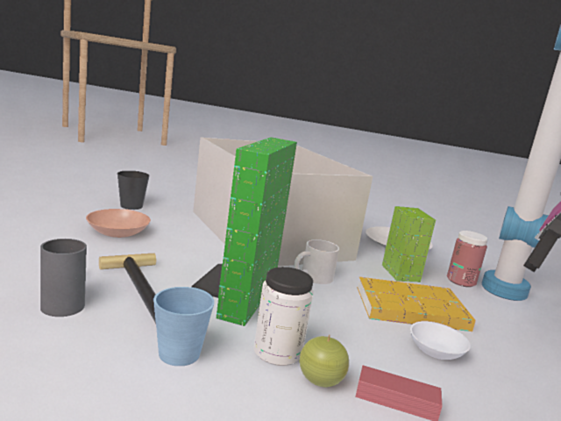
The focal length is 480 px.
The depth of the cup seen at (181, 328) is 0.669 meters.
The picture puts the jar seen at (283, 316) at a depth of 0.705 meters.
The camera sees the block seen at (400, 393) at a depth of 0.667 meters.
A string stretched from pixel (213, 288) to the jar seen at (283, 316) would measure 0.263 meters.
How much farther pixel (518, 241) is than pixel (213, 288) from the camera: 0.165 meters.
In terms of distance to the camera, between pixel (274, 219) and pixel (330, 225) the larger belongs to pixel (330, 225).
